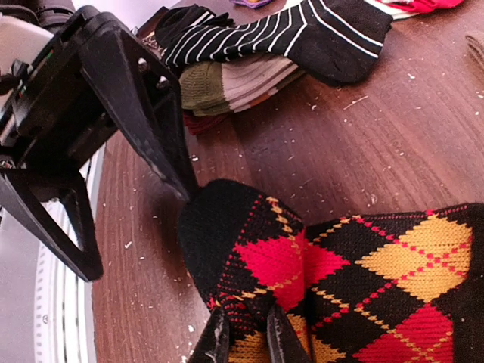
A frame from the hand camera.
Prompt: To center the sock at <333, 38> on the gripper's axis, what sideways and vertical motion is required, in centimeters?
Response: 5.8 centimeters right and 11.6 centimeters up.

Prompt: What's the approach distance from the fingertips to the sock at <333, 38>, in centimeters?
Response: 11.1 centimeters or so.

